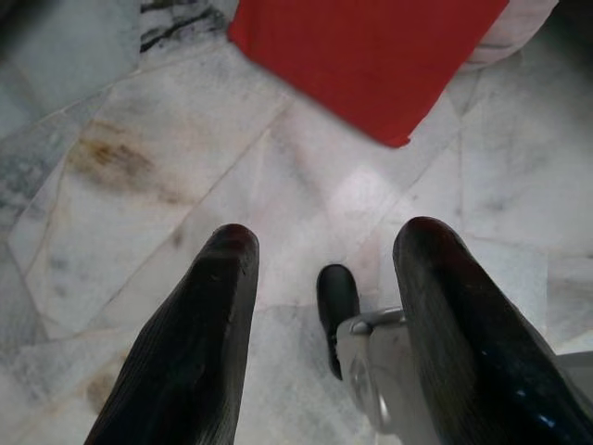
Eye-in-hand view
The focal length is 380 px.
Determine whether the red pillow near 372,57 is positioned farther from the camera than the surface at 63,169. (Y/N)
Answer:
N
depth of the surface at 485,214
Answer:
About 675 mm from the camera.
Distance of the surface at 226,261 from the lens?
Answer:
About 76 mm.
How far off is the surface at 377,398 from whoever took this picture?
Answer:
It's about 289 mm away.
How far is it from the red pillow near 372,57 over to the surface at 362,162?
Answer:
Straight line: 197 mm.
